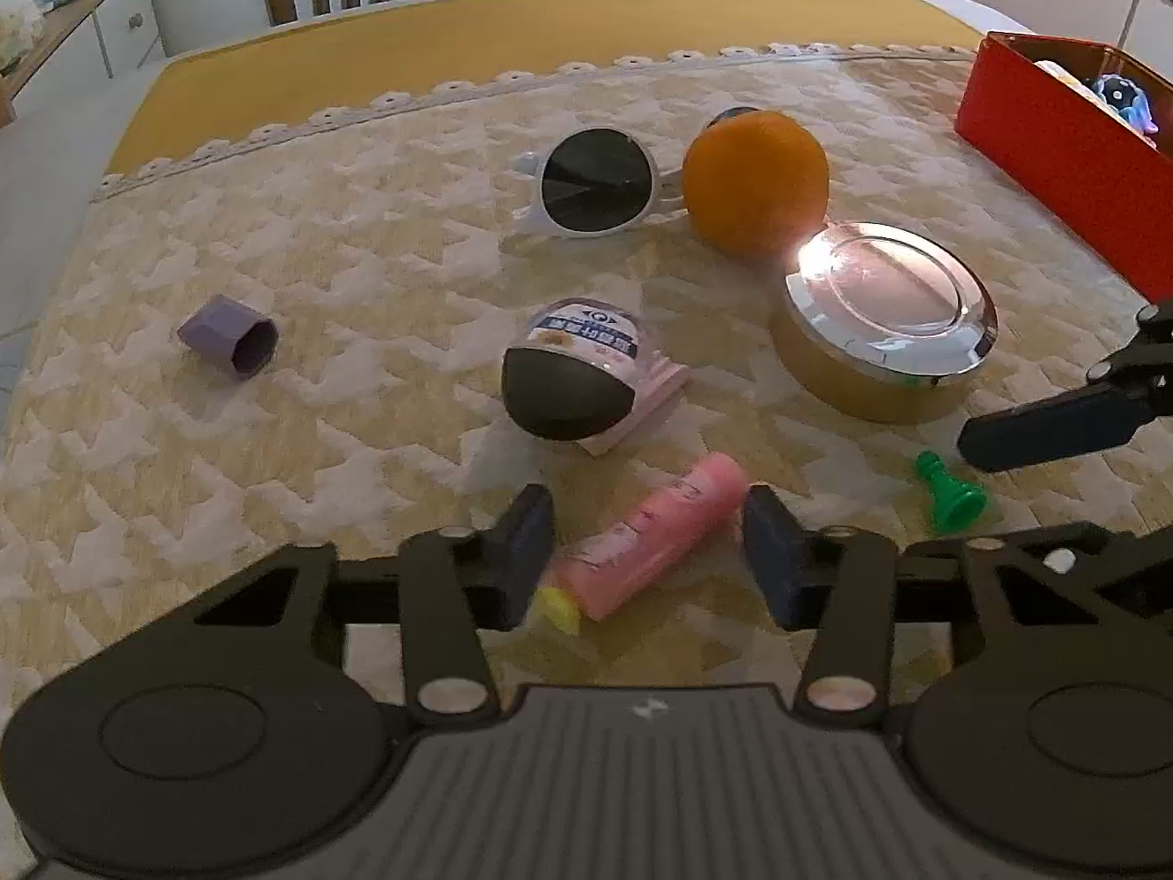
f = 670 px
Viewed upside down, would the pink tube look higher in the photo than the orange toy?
yes

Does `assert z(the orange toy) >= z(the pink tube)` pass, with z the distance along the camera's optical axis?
yes

